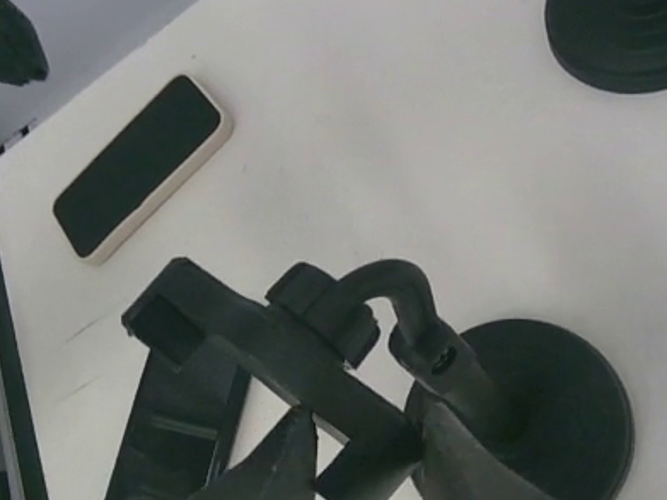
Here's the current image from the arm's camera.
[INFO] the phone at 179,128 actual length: 14.7 cm
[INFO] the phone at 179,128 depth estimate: 47.2 cm
